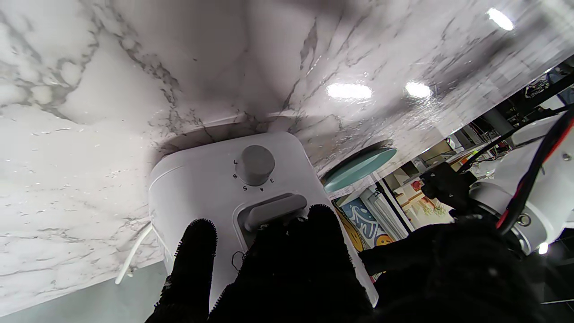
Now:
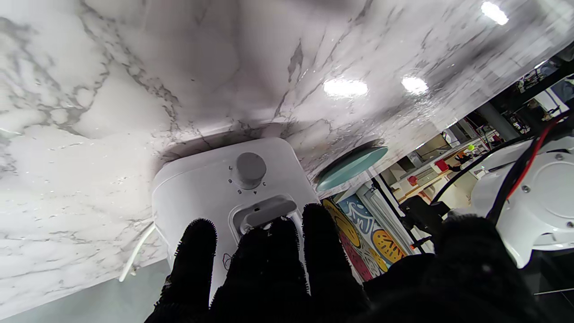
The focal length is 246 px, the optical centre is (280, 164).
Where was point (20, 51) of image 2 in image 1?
out of view
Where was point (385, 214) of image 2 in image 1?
[389, 219]
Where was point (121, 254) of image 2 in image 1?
[117, 254]
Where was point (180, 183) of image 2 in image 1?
[178, 177]
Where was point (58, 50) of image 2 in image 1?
[37, 11]
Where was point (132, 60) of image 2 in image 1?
[125, 30]
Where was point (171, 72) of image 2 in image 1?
[170, 49]
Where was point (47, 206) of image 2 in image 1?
[34, 200]
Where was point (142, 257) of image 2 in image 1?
[139, 258]
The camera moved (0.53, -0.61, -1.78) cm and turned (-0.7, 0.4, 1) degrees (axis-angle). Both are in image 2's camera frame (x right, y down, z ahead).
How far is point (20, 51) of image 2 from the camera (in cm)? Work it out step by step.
Match in image 1: out of view, so can't triangulate
Estimated depth ≈ 9.6 cm
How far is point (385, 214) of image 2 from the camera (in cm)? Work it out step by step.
Match in image 1: (389, 219)
Lens distortion: small
With the camera's turn undone = (389, 219) rotated by (0.7, -0.4, -1) degrees = (388, 214)
Disparity in x = 388 - 385 = 3 px, too small to triangulate
Estimated depth ≈ 132.8 cm
